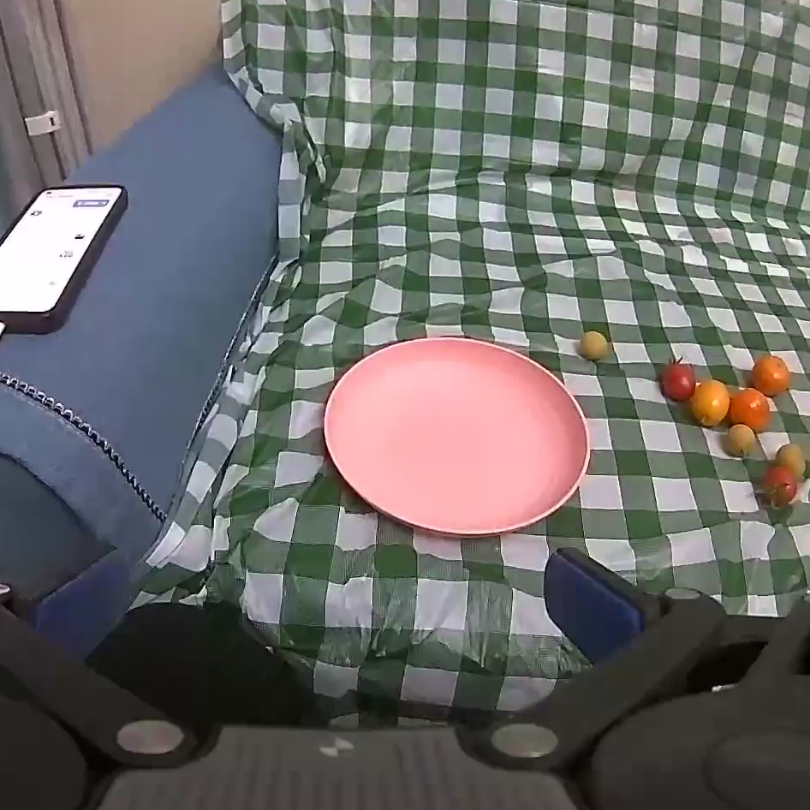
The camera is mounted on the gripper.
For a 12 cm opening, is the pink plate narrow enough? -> nope
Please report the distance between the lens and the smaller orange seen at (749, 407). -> ~47.0 cm
